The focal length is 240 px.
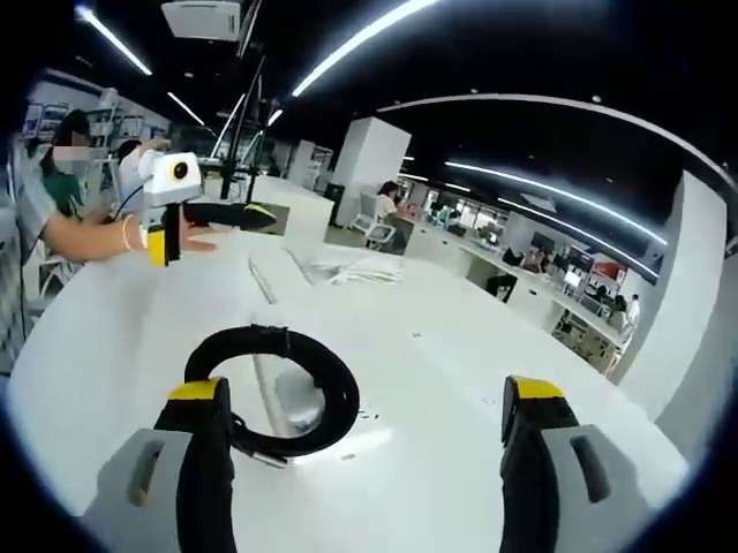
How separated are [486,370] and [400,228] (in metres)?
3.15

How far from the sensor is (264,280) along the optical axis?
41.4 centimetres

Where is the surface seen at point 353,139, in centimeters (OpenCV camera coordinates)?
(-26.1, -276.6, 439.8)

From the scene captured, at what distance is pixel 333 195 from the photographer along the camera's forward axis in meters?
4.59

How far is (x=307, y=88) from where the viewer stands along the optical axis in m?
3.58

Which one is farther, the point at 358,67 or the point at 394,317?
the point at 358,67

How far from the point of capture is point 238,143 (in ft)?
2.64

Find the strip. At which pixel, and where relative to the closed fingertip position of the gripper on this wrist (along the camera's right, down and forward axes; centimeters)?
(266, 346), offset (-5.7, -2.3, -2.6)

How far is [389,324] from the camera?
1.350 ft

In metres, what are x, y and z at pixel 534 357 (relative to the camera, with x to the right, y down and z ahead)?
(0.393, 0.191, 0.448)

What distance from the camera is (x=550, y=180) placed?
10.810ft

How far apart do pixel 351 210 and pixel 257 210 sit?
174.22 inches

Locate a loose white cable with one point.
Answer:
(358, 270)

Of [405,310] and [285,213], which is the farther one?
[285,213]

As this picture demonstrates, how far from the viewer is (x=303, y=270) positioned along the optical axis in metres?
0.51

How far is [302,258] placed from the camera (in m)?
0.58

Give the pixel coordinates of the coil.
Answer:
(277, 391)

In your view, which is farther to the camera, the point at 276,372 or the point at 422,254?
the point at 422,254

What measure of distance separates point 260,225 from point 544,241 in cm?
523.8

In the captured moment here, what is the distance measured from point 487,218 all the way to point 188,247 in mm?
5188
